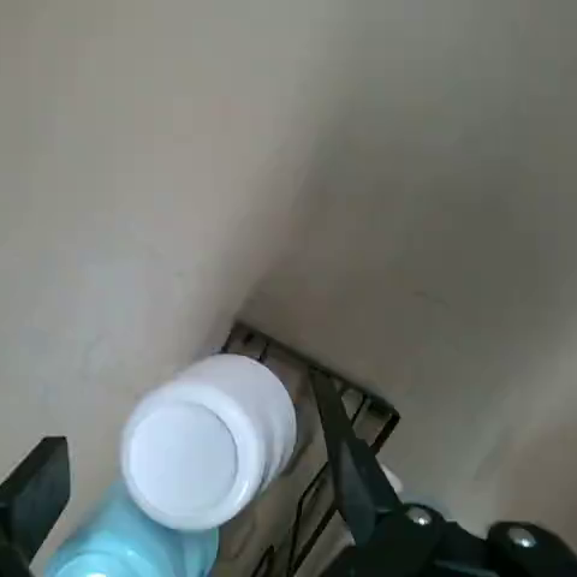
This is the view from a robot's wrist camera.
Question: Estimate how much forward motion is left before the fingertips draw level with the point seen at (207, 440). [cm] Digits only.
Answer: 2.2

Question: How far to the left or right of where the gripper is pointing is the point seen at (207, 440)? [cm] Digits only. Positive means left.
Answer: 0.2

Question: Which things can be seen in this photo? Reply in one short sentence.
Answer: A white cylindrical container, a light blue translucent item, a black wire rack and black gripper parts are in view against a pale surface.

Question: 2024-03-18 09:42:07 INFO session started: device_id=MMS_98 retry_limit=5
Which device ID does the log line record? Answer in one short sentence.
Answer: The device ID recorded is MMS_98.

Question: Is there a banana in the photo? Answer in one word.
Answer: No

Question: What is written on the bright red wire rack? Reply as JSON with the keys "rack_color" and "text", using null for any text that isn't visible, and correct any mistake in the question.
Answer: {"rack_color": "black", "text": null}

